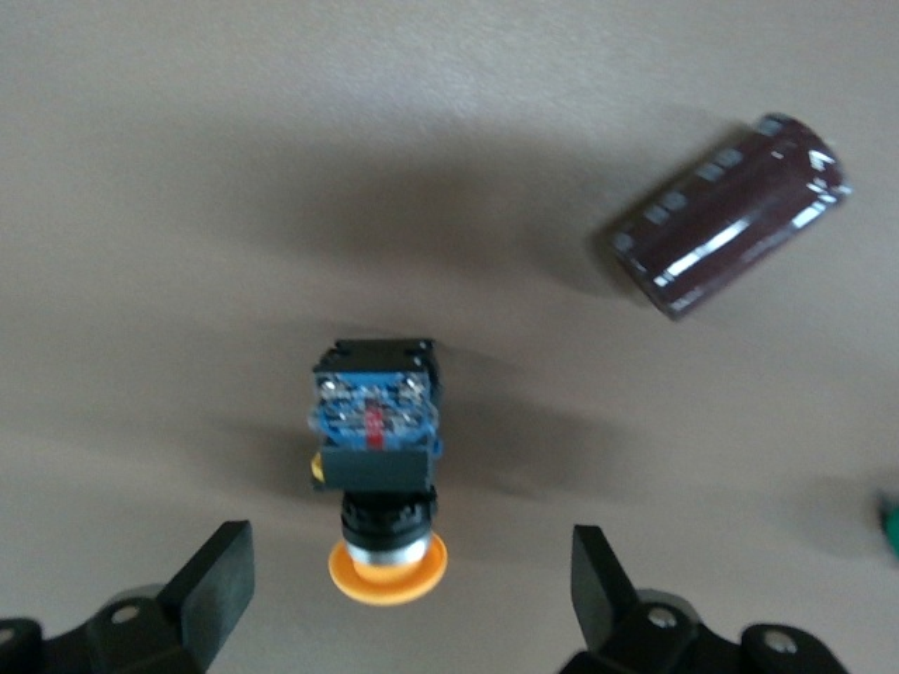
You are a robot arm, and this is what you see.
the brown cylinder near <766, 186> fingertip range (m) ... 0.135
